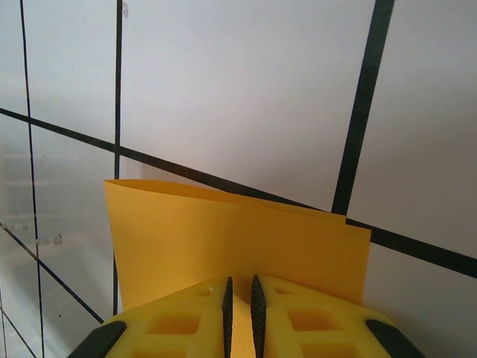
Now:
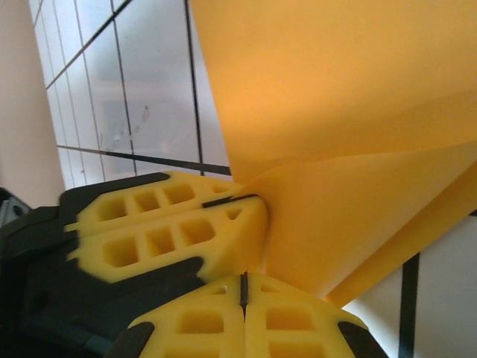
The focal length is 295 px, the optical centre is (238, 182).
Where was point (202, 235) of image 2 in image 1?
out of view
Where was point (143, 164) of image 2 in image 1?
[49, 276]
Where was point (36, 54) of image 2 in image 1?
out of view
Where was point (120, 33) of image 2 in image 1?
[35, 143]
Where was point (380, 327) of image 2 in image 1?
out of view
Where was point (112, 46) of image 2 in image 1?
[23, 143]
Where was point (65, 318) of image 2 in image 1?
out of view
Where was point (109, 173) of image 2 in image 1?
[3, 245]
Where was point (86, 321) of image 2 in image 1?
out of view
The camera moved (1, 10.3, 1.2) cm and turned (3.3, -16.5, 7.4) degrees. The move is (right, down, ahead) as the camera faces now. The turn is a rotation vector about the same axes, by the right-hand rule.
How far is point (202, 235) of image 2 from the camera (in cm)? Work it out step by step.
In image 1: out of view, so can't triangulate
Depth by eye: about 10.1 cm
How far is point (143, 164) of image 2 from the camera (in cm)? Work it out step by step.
In image 1: (49, 276)
Lens distortion: small
With the camera's turn undone = (49, 276) rotated by (-3.3, 16.5, -7.4) degrees = (163, 299)
Parallax in y = 299 - 164 = 135 px
Pixels from centre = 299 - 182 = 117 px
Depth = (focal length * move down - pixels from centre * move ahead) / parallax = (295 * 10.3 - 117 * 1.2) / 135 = (3038.5 - 140.4) / 135 = 2898.1 / 135 = 21.5 cm
